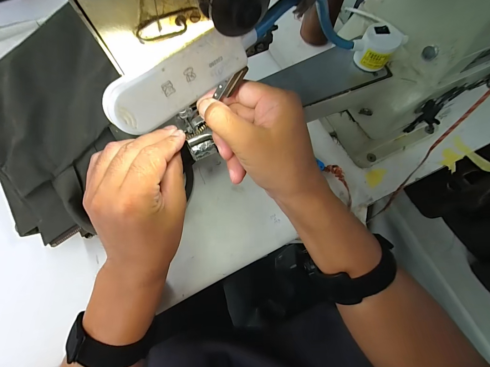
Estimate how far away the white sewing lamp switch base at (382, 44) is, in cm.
25.8
